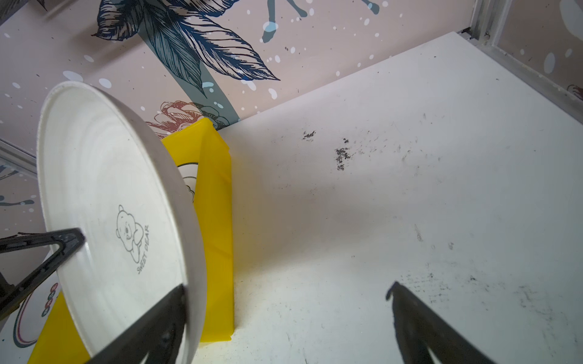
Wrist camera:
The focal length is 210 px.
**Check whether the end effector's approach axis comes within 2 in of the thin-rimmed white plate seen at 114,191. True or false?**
False.

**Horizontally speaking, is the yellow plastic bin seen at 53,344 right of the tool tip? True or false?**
False.

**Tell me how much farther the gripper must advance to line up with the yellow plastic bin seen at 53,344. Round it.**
Approximately 8 cm.

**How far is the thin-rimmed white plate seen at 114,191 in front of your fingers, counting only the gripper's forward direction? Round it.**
Approximately 8 cm.

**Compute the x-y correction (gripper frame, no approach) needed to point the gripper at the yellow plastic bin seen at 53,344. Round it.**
Left: 30 cm, then down: 20 cm.

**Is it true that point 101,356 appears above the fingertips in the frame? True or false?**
False.

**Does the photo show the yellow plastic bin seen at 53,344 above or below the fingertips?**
Below.

